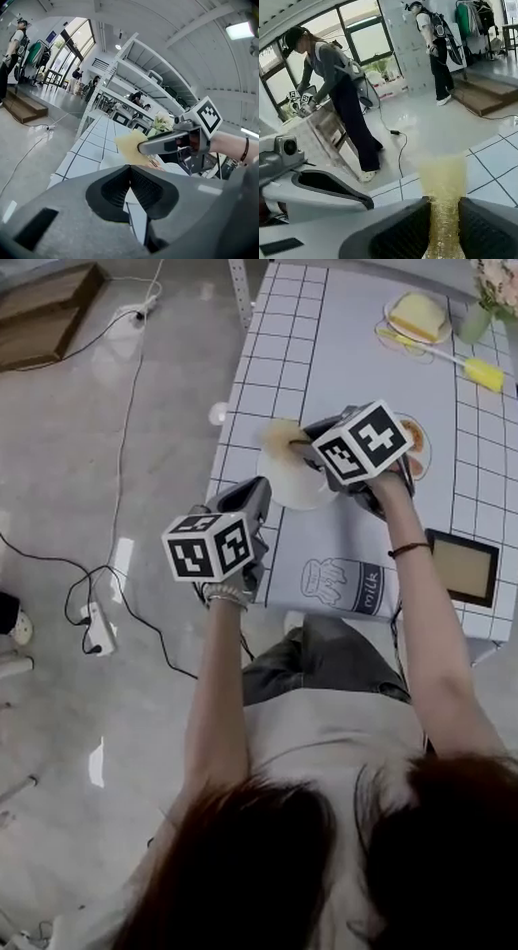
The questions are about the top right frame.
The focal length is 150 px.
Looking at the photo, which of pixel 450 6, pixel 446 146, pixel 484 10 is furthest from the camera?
pixel 450 6

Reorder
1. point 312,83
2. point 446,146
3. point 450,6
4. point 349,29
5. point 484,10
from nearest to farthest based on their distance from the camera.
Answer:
point 446,146 → point 484,10 → point 450,6 → point 349,29 → point 312,83

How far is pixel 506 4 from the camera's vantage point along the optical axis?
2.538 meters

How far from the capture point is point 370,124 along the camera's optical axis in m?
2.808

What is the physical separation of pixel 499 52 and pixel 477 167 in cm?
406.2

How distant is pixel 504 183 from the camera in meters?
0.155

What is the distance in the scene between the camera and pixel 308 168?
0.188m

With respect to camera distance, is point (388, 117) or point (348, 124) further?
point (388, 117)

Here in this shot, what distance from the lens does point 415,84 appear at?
3.159m

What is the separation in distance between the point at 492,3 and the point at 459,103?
329.5 cm

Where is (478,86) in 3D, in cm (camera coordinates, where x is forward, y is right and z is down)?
(194.5, 131.6, -66.9)

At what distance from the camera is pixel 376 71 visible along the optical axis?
11.967 ft

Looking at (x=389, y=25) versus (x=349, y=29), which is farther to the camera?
(x=349, y=29)

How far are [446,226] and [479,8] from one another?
388.8 centimetres

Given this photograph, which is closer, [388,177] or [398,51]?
[388,177]

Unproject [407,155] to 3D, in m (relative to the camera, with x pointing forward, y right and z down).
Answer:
(1.649, 0.198, 0.284)

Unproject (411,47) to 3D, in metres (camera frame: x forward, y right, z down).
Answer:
(2.820, 0.374, -1.641)

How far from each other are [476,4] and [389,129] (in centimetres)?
324.1

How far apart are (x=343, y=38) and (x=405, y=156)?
3.203m

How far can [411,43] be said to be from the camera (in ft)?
9.125

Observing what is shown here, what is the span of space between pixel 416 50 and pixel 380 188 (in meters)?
3.115

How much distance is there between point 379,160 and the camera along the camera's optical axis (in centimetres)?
178.9

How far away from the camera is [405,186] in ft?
0.807
